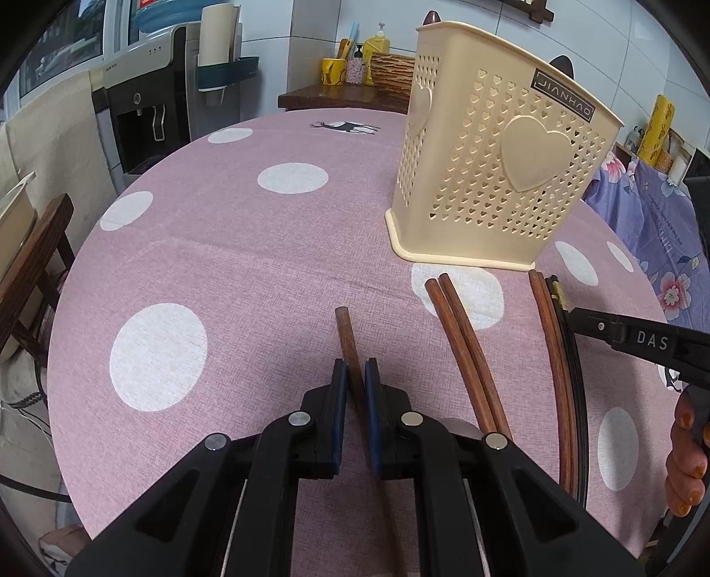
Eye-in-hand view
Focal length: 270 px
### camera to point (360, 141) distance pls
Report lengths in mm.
The depth is 327 mm.

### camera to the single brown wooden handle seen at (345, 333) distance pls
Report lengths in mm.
The depth is 141 mm.

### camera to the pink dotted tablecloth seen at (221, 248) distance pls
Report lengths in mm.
The depth is 172 mm.

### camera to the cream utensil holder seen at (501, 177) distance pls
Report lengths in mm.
The depth is 133 mm.

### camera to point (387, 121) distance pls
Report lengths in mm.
The depth is 422 mm.

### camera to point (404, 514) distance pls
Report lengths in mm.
The depth is 89 mm.

